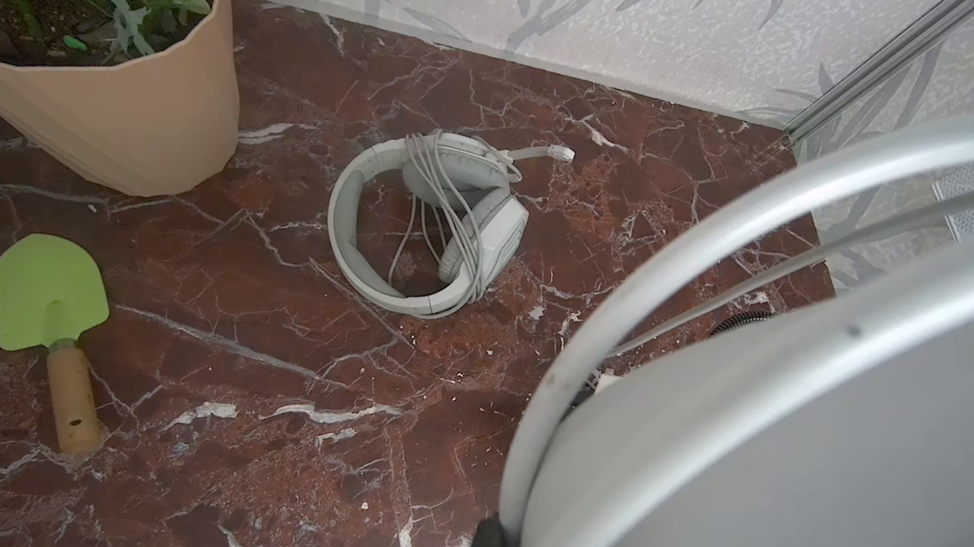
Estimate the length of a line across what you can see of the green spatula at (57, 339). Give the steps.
True span ≈ 19.6 cm
Endpoints: (30, 235), (87, 454)
Span in pixels = √((87 − 30)² + (454 − 235)²) = 226 px
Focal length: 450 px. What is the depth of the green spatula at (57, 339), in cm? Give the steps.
Distance from the camera = focal length × true span ÷ span in pixels = 450 × 19.6 ÷ 226 = 39.0 cm
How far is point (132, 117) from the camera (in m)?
0.33
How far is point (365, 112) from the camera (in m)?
0.55
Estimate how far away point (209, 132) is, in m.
0.40
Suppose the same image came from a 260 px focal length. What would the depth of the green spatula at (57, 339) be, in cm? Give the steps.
Distance from the camera = focal length × true span ÷ span in pixels = 260 × 19.6 ÷ 226 = 22.5 cm
